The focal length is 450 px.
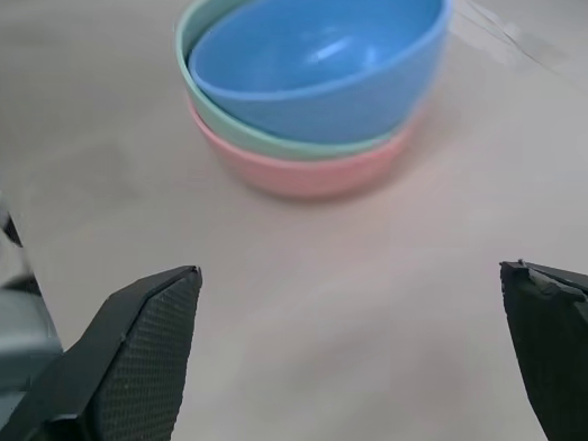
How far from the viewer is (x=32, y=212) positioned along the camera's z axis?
0.273 m

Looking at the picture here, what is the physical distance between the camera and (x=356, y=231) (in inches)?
9.96

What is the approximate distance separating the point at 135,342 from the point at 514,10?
17.44 inches

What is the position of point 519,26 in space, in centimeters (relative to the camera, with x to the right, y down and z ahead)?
(19.6, -16.8, 37.6)

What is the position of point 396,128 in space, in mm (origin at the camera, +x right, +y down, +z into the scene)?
(53, -47, 227)

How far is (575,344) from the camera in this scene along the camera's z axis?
6.8 cm

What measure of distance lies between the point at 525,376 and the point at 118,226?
0.768 feet

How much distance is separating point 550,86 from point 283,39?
0.208 meters

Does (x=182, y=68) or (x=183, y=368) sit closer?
(x=183, y=368)

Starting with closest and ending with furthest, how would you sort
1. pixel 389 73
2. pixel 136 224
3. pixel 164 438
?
1. pixel 164 438
2. pixel 389 73
3. pixel 136 224

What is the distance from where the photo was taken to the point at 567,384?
7.0 cm

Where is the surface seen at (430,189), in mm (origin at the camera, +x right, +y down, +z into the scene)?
(83, -19, 269)

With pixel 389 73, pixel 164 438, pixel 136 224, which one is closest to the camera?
pixel 164 438

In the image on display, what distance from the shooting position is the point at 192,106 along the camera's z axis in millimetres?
240

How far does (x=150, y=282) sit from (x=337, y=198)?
0.190 meters

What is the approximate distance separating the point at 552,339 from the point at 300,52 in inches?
9.86

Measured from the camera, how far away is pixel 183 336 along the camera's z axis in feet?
0.293

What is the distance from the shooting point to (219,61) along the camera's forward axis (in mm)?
256

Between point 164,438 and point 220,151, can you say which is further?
point 220,151

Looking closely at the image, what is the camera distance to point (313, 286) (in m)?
0.232

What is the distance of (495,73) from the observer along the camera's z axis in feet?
1.107

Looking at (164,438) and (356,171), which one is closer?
(164,438)

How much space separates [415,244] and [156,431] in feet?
0.644
